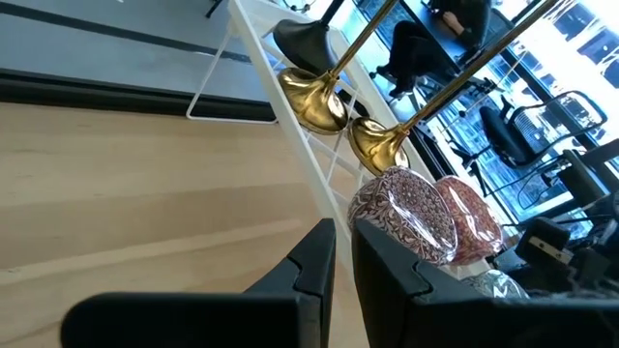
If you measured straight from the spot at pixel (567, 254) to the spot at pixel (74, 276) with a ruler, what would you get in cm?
50.4
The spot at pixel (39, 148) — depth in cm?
25.9
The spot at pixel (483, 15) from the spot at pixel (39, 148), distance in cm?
269.9
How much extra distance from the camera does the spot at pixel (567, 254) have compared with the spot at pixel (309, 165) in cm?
17.4
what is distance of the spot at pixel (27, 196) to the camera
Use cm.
23.6
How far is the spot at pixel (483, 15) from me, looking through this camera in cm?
222.8
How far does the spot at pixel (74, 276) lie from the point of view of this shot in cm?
22.5
